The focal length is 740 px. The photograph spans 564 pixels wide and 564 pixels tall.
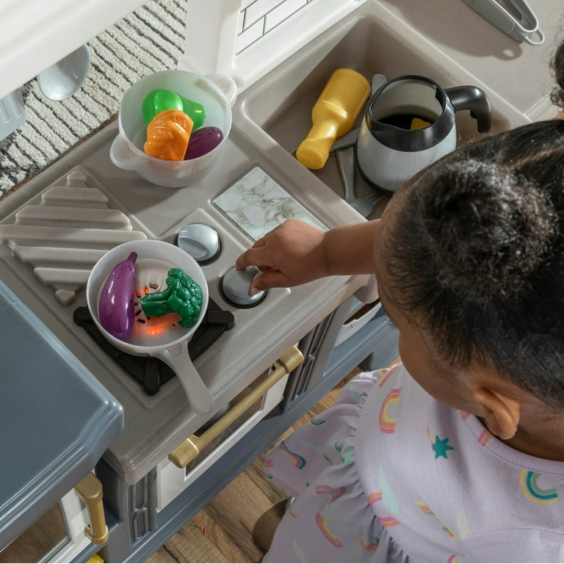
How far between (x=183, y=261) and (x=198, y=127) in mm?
175

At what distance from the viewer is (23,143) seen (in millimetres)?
1505

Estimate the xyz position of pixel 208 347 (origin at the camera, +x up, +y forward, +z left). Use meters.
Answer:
(-0.07, 0.79, 0.08)

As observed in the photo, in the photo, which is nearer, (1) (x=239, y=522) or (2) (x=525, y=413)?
(2) (x=525, y=413)

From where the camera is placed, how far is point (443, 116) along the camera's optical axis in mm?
912

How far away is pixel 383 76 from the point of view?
1.07m

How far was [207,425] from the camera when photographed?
37.5 inches

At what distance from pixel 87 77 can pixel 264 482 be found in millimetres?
908

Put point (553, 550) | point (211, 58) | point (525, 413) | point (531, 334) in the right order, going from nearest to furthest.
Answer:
point (531, 334)
point (525, 413)
point (553, 550)
point (211, 58)

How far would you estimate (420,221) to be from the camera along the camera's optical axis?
49 centimetres

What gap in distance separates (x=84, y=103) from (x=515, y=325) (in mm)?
1290

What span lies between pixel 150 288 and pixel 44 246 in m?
0.13

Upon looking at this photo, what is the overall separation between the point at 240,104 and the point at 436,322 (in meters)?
0.54

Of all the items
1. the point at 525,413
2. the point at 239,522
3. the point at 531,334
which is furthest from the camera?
the point at 239,522

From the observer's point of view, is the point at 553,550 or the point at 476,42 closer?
the point at 553,550

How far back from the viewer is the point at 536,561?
27.1 inches

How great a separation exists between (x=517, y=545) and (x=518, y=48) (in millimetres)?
718

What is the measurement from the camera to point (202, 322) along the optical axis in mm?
787

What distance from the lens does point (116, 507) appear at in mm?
927

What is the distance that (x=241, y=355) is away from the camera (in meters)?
0.79

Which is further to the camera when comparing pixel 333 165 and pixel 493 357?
pixel 333 165

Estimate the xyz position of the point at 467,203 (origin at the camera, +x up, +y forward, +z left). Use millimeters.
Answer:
(47, 438, -109)

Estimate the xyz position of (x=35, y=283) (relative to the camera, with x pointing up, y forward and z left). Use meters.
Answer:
(0.00, 0.79, 0.26)
